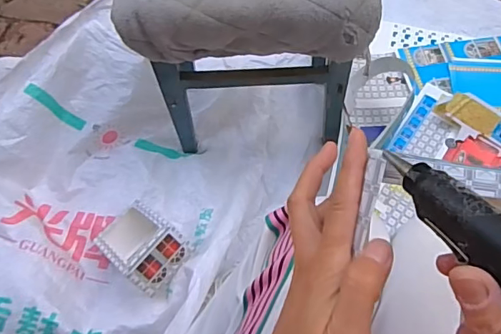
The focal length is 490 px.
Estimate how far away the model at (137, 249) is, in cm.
87.7
